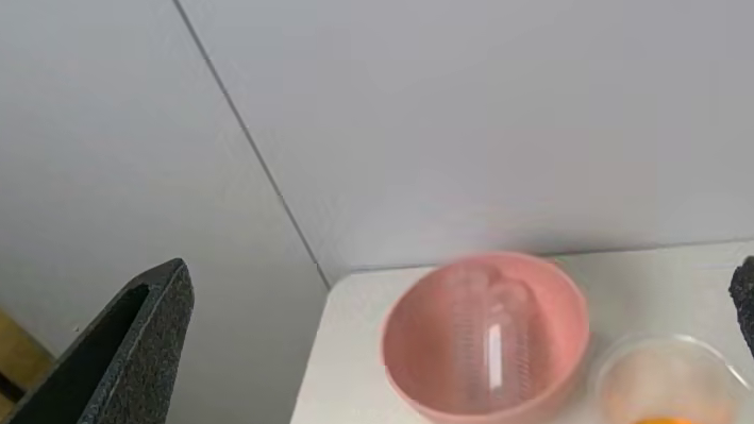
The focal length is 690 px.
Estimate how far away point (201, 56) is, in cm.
51.3
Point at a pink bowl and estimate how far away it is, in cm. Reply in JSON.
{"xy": [416, 336], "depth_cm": 53.6}
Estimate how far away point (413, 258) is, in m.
0.65
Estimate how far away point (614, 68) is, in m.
0.47
